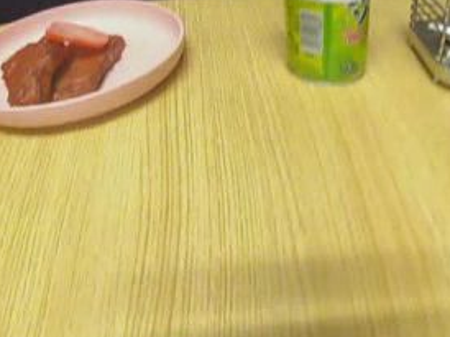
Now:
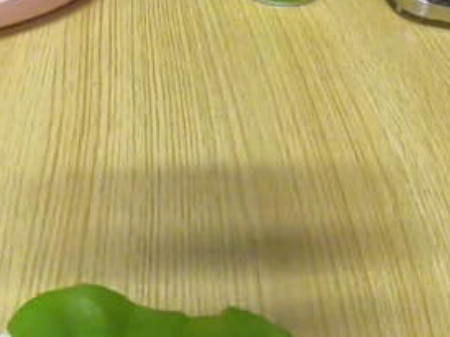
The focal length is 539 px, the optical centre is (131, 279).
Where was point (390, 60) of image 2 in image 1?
[426, 132]
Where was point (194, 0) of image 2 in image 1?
[255, 85]
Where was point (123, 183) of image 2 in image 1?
[203, 257]
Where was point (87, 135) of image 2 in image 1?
[172, 217]
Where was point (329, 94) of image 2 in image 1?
[372, 171]
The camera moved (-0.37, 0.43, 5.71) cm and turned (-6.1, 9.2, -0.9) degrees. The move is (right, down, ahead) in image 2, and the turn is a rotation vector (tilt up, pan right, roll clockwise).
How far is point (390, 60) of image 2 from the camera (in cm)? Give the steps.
Same point in image 1: (426, 132)
Lens distortion: too large to triangulate
Depth ≈ 26.6 cm
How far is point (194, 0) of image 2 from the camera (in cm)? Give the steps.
Same point in image 1: (255, 85)
Lens distortion: too large to triangulate
Depth ≈ 30.9 cm
